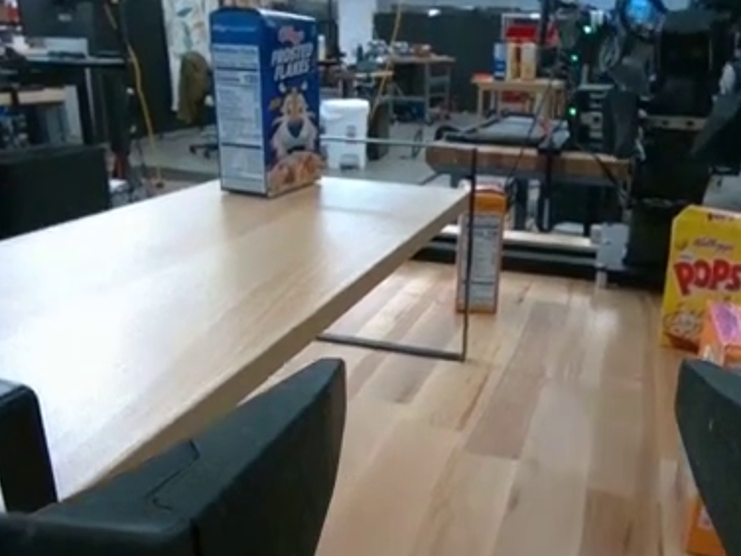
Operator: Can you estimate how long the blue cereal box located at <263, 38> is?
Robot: Taking its longest dimension, the blue cereal box located at <263, 38> measures about 11.9 cm.
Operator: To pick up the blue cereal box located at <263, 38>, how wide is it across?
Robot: The blue cereal box located at <263, 38> is approximately 7.5 cm in width.
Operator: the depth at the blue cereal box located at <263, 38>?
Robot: The z-distance from the camera to the blue cereal box located at <263, 38> is 41.4 cm.
